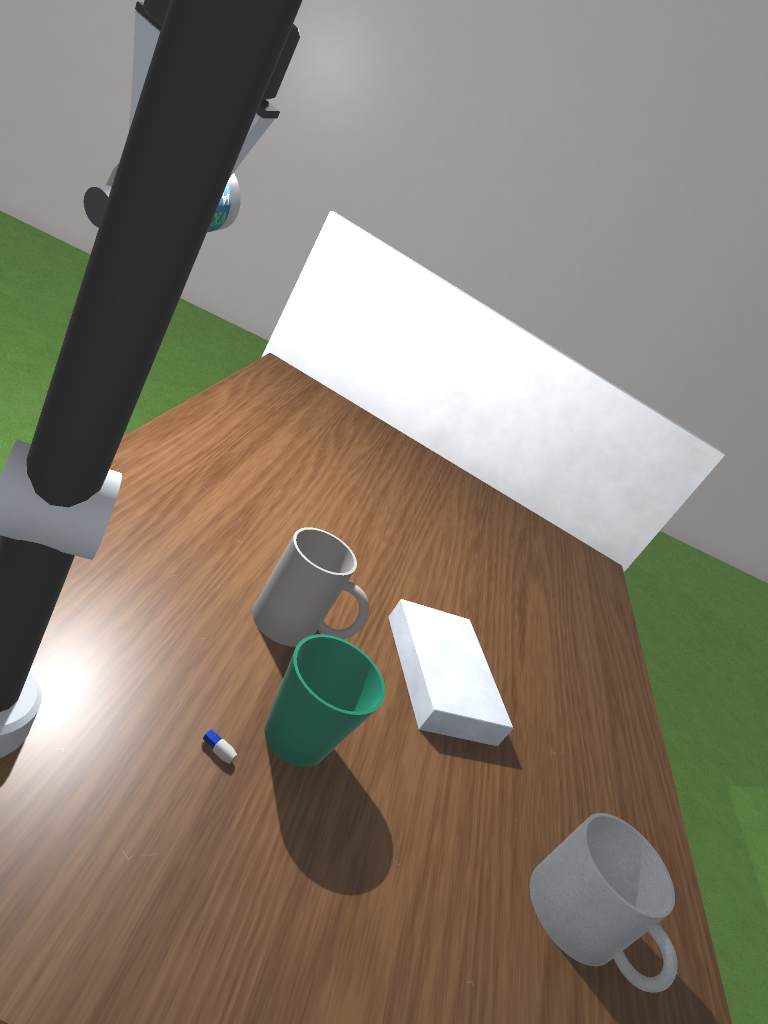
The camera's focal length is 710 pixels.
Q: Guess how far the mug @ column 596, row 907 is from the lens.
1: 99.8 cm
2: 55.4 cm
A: 2
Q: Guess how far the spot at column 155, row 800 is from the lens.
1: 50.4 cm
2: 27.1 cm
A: 1
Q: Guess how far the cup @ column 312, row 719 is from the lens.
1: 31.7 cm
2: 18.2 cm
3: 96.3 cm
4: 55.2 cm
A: 4
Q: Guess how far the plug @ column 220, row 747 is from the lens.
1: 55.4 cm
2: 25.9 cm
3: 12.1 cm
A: 1
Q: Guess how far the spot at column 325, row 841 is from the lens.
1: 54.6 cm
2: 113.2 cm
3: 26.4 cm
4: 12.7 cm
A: 1
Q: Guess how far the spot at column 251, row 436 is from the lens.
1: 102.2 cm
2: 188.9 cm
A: 1
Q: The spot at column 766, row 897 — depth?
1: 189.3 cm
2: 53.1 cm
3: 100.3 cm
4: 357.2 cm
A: 1
